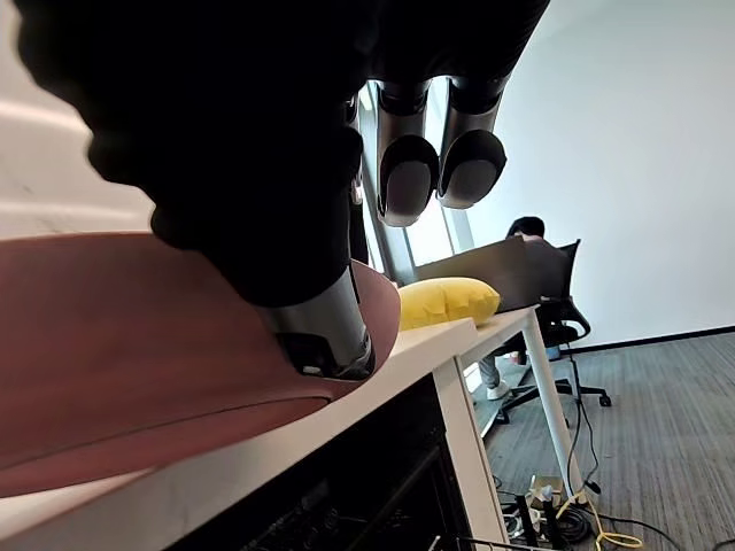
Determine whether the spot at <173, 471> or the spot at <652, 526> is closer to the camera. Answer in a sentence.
Of the spot at <173, 471> and the spot at <652, 526>, the lower depth value goes to the spot at <173, 471>.

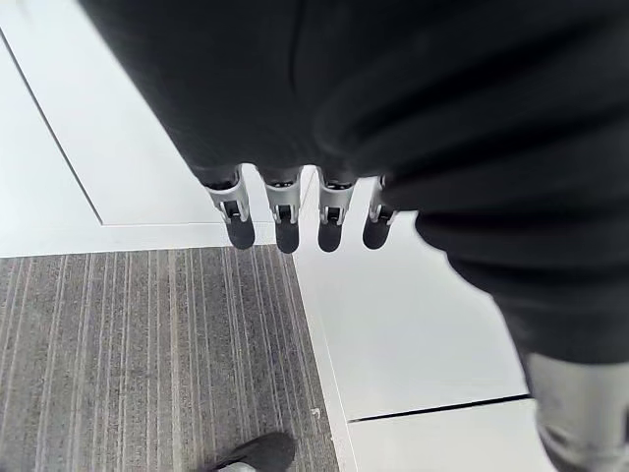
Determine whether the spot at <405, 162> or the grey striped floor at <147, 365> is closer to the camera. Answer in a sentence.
Of the spot at <405, 162> and the grey striped floor at <147, 365>, the lower depth value goes to the spot at <405, 162>.

